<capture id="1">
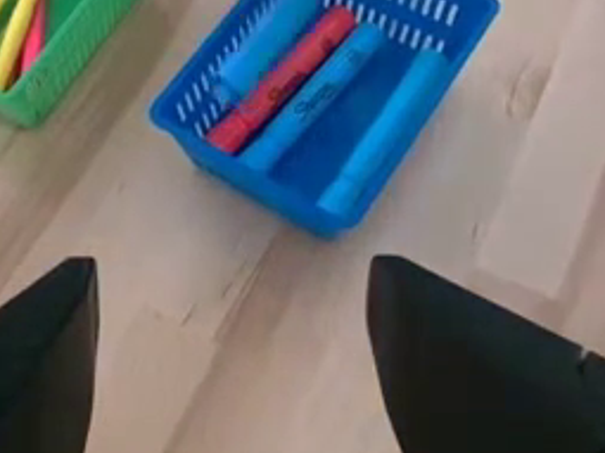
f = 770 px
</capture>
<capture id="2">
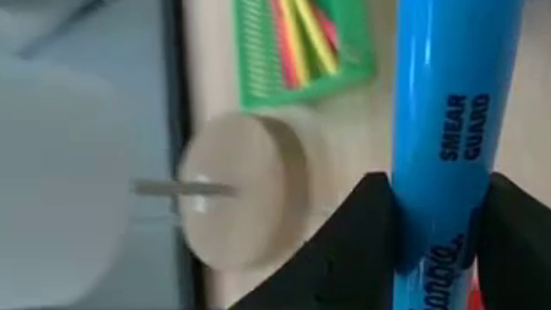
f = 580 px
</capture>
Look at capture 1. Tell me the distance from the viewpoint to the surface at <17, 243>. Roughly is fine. approx. 39 centimeters
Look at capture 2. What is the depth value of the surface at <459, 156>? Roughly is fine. approx. 8 centimeters
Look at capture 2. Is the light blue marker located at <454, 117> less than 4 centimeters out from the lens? no
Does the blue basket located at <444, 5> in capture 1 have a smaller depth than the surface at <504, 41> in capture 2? no
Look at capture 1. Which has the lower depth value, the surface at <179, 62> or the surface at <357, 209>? the surface at <357, 209>
